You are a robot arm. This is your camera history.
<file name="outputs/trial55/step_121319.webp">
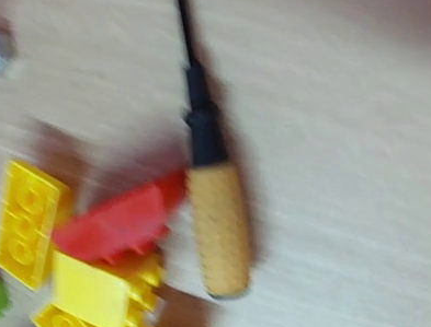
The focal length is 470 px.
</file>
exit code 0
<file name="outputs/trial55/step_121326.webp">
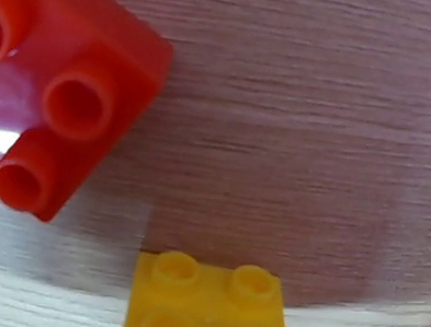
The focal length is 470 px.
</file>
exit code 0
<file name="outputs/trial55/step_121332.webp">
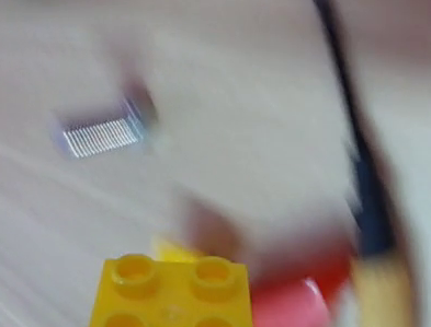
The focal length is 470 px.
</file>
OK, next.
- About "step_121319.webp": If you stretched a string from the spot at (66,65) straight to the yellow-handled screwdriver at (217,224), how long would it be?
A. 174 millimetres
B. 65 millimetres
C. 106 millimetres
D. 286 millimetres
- C. 106 millimetres
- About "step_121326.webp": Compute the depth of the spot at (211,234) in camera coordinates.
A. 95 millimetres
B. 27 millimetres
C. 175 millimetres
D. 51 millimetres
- A. 95 millimetres
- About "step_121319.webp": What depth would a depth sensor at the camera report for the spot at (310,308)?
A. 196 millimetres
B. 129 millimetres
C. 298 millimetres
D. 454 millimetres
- A. 196 millimetres
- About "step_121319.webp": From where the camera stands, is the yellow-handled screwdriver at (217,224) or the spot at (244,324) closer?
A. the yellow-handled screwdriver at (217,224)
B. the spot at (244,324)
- A. the yellow-handled screwdriver at (217,224)
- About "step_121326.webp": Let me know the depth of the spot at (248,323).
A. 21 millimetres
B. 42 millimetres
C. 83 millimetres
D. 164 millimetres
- C. 83 millimetres
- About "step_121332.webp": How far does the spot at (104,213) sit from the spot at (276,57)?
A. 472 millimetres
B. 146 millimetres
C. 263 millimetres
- B. 146 millimetres
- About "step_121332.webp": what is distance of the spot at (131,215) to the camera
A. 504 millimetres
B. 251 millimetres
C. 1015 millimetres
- B. 251 millimetres
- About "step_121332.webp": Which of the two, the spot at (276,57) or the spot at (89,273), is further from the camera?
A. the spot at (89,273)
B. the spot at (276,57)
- A. the spot at (89,273)
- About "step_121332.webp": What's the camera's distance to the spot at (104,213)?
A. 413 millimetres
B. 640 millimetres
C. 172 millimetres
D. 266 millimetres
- D. 266 millimetres
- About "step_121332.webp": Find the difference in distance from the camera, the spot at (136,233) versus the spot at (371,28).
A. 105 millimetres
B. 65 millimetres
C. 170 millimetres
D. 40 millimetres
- A. 105 millimetres
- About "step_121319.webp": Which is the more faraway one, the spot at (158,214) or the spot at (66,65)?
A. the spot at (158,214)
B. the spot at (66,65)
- B. the spot at (66,65)
